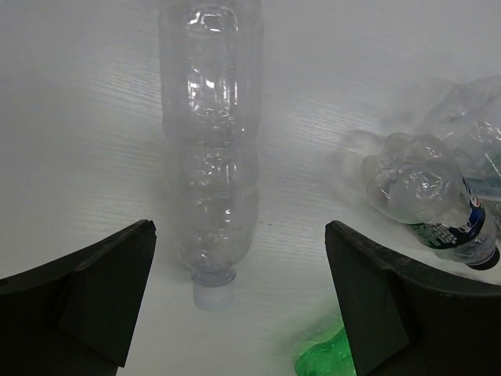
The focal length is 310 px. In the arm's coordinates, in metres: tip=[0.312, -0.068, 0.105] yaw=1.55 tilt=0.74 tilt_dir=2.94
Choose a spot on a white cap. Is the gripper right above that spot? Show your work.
White cap: pixel (213, 299)
Going straight down, the gripper lands at: (225, 193)
Gap right in the picture: about -0.013 m
Gap up in the picture: about -0.091 m
Picture right, in the arm's axes = (cos(yaw), sin(yaw)) = (cos(1.55), sin(1.55)) = (0.021, 1.000)
Picture up, in the arm's axes = (-sin(yaw), cos(yaw)) = (-1.000, 0.021)
Move = gap right * picture right + gap up * picture up = -0.013 * (0.021, 1.000) + (-0.091) * (-1.000, 0.021) = (0.091, -0.015) m
Target = tip + move = (0.312, -0.068) + (0.091, -0.015) = (0.403, -0.083) m
Length of the move = sqrt(0.091^2 + (-0.015)^2) = 0.092 m
Lined up (within 0.02 m)? 0.092 >= 0.02, so no
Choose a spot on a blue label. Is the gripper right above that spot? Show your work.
Blue label: pixel (437, 236)
Going straight down, the gripper lands at: (225, 193)
Gap right in the picture: about 0.150 m
Gap up in the picture: about -0.029 m
Picture right, in the arm's axes = (cos(yaw), sin(yaw)) = (cos(1.55), sin(1.55)) = (0.021, 1.000)
Picture up, in the arm's axes = (-sin(yaw), cos(yaw)) = (-1.000, 0.021)
Move = gap right * picture right + gap up * picture up = 0.150 * (0.021, 1.000) + (-0.029) * (-1.000, 0.021) = (0.032, 0.149) m
Target = tip + move = (0.312, -0.068) + (0.032, 0.149) = (0.344, 0.081) m
Length of the move = sqrt(0.032^2 + 0.149^2) = 0.152 m
Lined up (within 0.02 m)? 0.152 >= 0.02, so no
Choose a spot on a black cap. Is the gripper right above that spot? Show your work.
Black cap: pixel (489, 265)
Going straight down, the gripper lands at: (225, 193)
Gap right in the picture: about 0.225 m
Gap up in the picture: about -0.067 m
Picture right, in the arm's axes = (cos(yaw), sin(yaw)) = (cos(1.55), sin(1.55)) = (0.021, 1.000)
Picture up, in the arm's axes = (-sin(yaw), cos(yaw)) = (-1.000, 0.021)
Move = gap right * picture right + gap up * picture up = 0.225 * (0.021, 1.000) + (-0.067) * (-1.000, 0.021) = (0.072, 0.224) m
Target = tip + move = (0.312, -0.068) + (0.072, 0.224) = (0.384, 0.156) m
Length of the move = sqrt(0.072^2 + 0.224^2) = 0.235 m
Lined up (within 0.02 m)? 0.235 >= 0.02, so no
